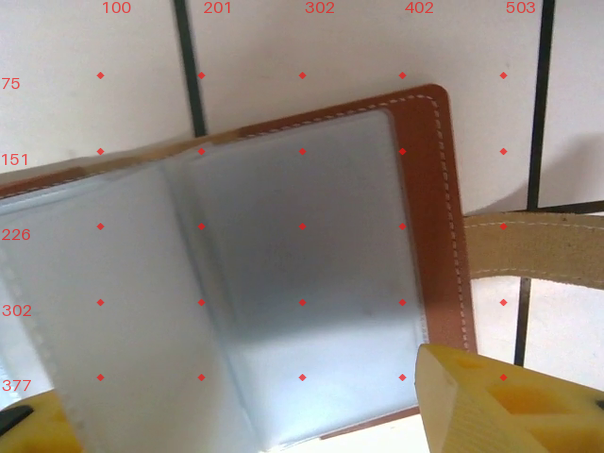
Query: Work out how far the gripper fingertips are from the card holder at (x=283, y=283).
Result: 0.9 inches
